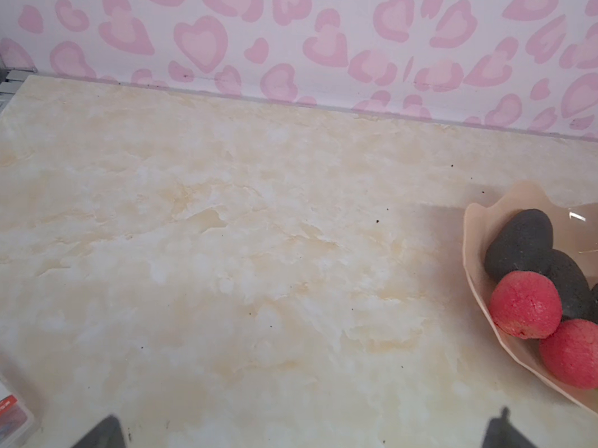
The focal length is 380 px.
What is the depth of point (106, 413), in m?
0.282
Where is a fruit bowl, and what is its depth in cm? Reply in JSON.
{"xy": [592, 235], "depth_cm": 42.6}
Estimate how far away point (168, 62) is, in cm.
54.8
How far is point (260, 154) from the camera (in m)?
0.486
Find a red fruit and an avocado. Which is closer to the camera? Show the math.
Red fruit: pixel (524, 301), depth ~ 32.7 cm
Avocado: pixel (521, 247), depth ~ 36.5 cm
Depths: 32.7 < 36.5
Closer to the camera: red fruit
